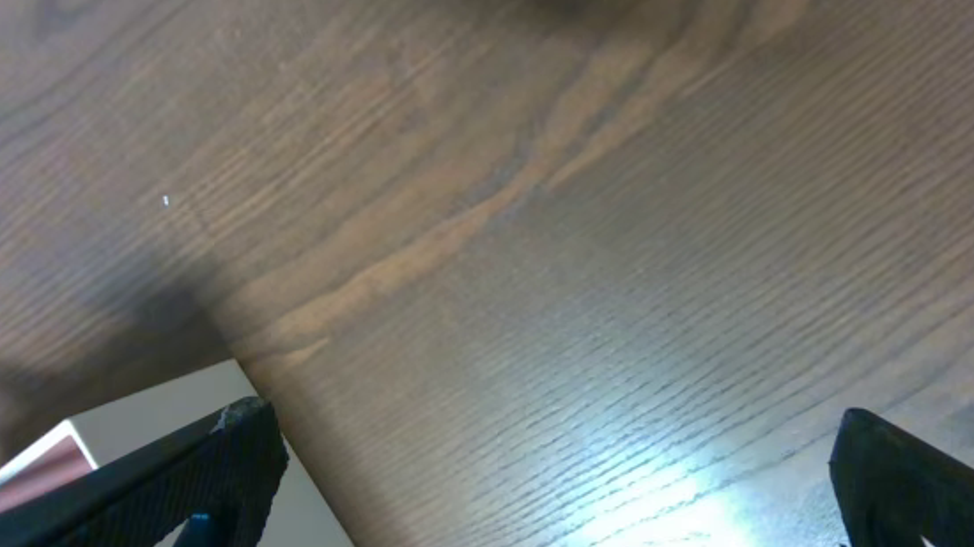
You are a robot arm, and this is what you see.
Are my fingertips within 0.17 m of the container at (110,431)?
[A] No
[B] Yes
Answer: [A]
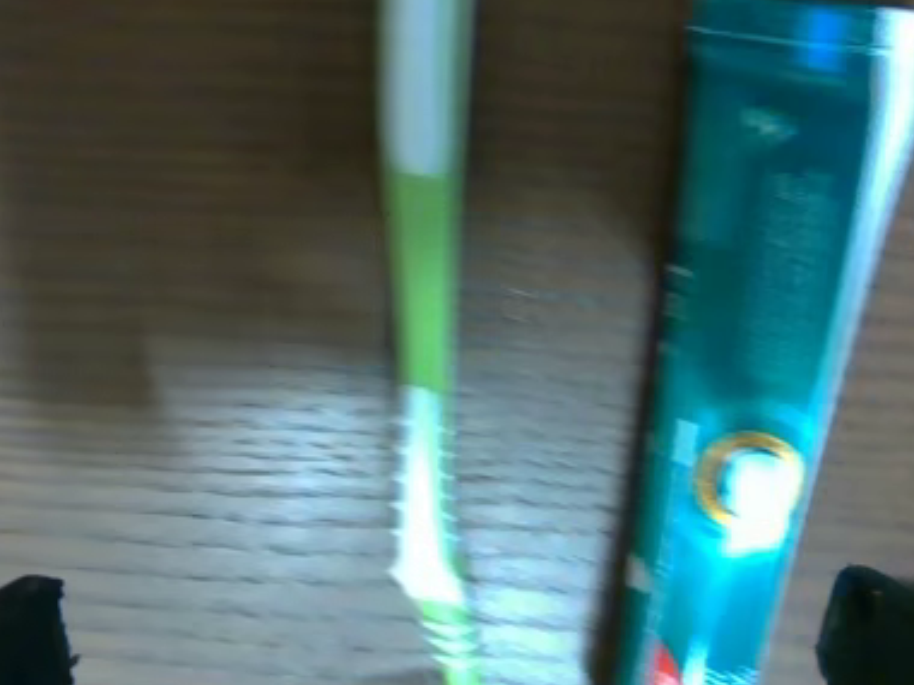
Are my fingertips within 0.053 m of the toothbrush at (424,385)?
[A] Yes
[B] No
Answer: [A]
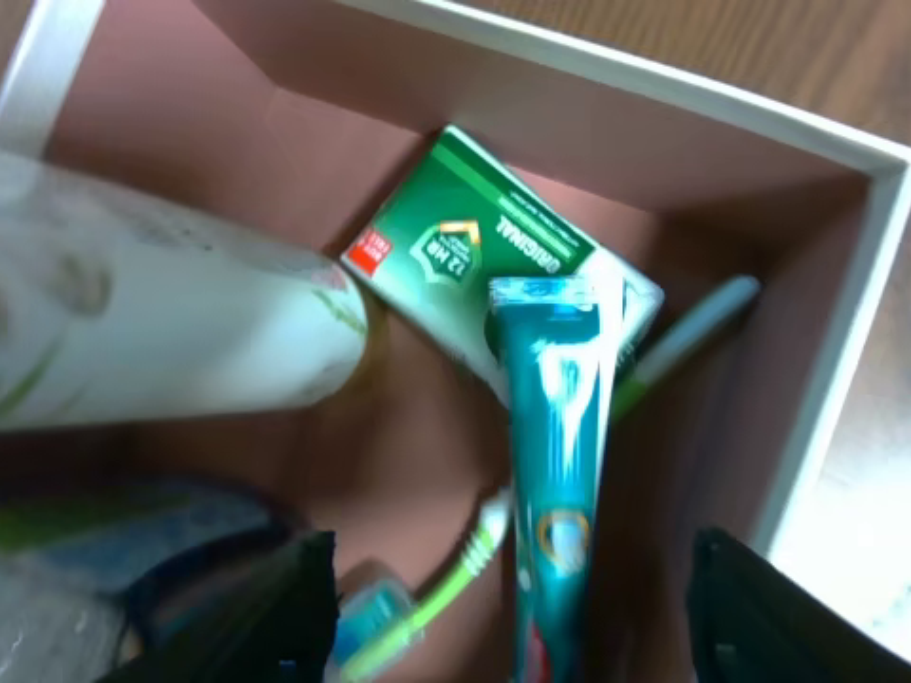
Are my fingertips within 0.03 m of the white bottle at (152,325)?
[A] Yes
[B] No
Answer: [B]
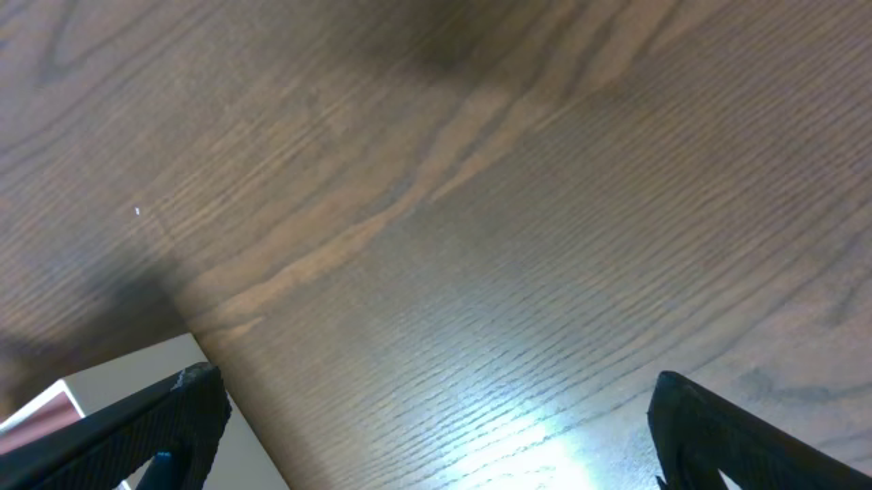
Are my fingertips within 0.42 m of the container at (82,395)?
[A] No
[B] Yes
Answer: [B]
